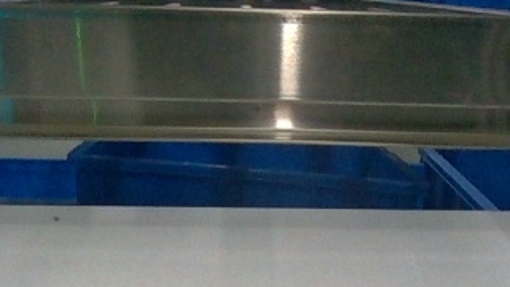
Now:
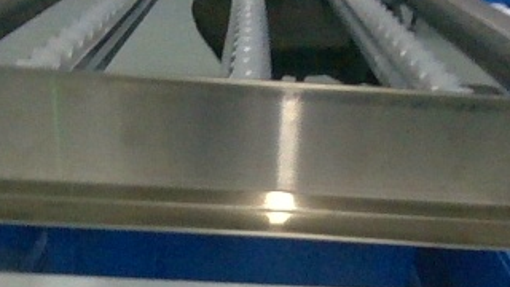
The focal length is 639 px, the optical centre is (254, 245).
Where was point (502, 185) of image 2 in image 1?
[467, 90]
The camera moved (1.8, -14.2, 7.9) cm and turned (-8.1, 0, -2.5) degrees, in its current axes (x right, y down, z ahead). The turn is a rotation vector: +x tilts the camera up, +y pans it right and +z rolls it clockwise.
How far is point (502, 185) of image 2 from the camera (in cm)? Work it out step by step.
Same point in image 1: (467, 90)
Lens distortion: small
With the camera's turn undone = (467, 90) rotated by (8.1, 0, 2.5) degrees = (485, 0)
Shift in y = 0 - 185 = -185 px
Pixels from centre = 0 - 245 = -245 px
Depth = (focal length * move down - pixels from centre * move ahead) / shift = (639 * (-14.2) - (-245) * 7.9) / (-185) = (-9073.8 - (-1935.5)) / (-185) = -7138.3 / (-185) = 38.6 cm
